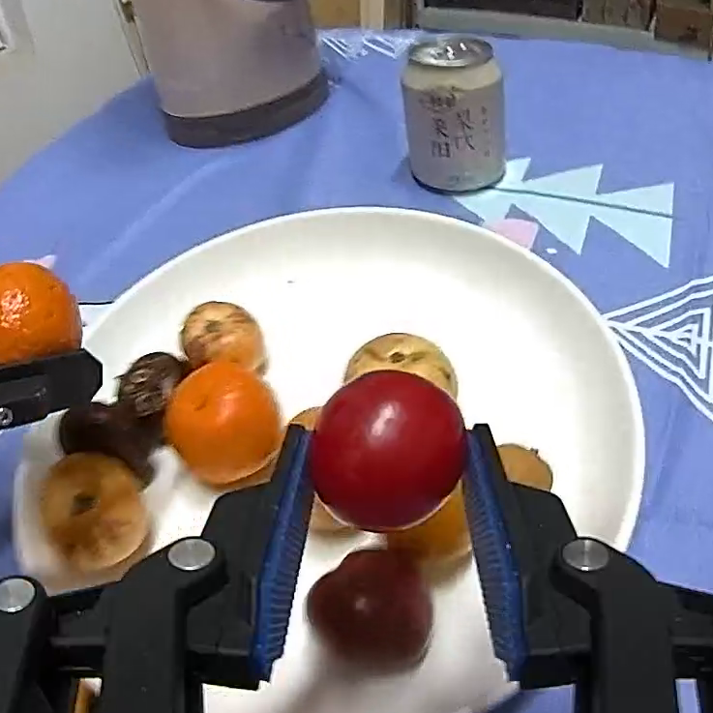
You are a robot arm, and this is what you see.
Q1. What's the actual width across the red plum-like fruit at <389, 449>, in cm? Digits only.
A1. 3.0

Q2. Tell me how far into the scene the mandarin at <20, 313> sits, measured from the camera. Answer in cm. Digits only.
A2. 15.7

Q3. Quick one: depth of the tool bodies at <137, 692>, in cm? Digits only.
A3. 4.9

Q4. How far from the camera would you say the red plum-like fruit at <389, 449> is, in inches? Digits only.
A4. 4.3

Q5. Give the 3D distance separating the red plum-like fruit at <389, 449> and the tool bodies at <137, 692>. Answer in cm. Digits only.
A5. 6.8

